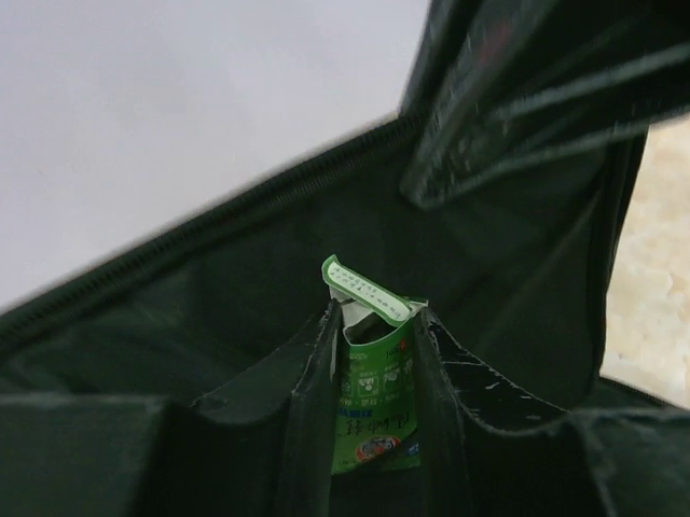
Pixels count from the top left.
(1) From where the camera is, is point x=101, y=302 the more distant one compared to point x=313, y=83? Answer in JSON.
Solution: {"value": false}
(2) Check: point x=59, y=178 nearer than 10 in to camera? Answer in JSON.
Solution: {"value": false}
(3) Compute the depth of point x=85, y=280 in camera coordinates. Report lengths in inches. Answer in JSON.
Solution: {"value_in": 4.7}
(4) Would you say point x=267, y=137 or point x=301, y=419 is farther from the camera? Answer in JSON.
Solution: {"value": "point x=267, y=137"}
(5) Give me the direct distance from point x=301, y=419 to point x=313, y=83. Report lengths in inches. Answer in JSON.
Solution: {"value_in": 20.6}
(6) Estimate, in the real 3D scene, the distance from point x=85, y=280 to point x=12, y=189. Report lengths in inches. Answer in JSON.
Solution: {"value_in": 14.0}
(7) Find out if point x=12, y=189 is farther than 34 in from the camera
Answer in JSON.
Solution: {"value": false}
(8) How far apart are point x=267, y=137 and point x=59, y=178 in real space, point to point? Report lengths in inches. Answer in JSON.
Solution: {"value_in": 8.2}
